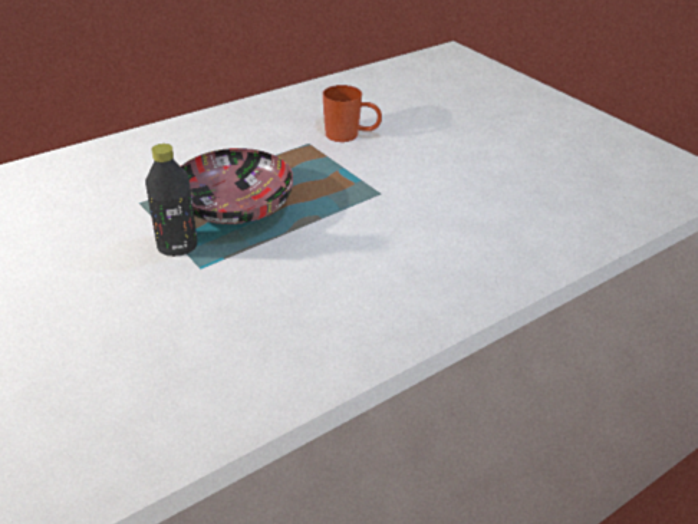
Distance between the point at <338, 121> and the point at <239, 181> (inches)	9.2
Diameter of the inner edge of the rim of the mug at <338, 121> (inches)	2.8
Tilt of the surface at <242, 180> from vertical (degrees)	67
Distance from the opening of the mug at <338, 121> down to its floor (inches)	3.2
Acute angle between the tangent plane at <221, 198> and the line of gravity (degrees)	89
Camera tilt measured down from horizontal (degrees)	39
